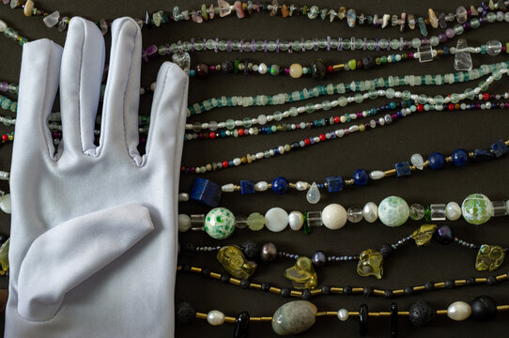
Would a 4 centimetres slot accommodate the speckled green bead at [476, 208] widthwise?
yes

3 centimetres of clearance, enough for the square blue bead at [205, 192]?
yes

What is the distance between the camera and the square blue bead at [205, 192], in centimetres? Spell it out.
forty-six centimetres

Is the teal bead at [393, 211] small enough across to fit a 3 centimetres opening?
yes

